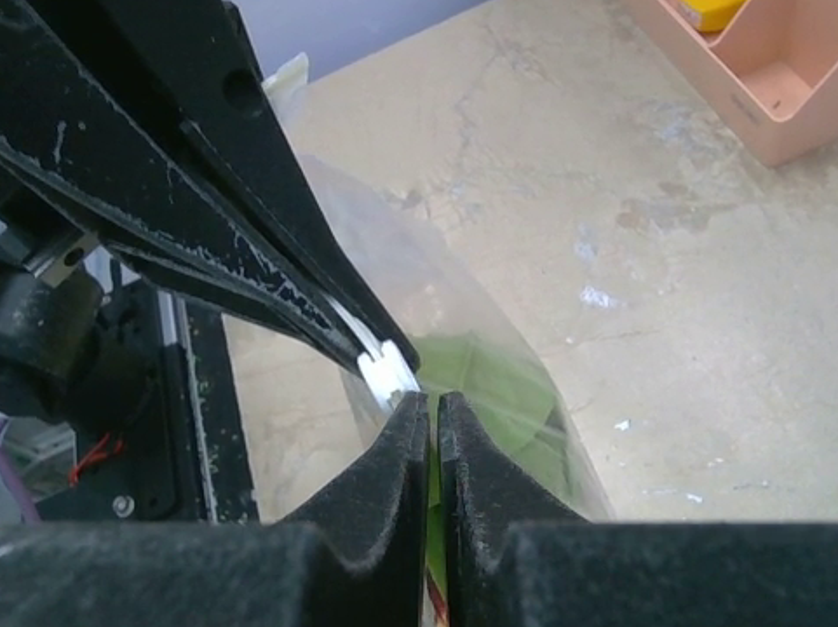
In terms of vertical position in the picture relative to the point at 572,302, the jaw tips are further down.
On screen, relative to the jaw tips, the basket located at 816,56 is higher.
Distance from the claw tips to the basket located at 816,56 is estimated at 43.4 centimetres.
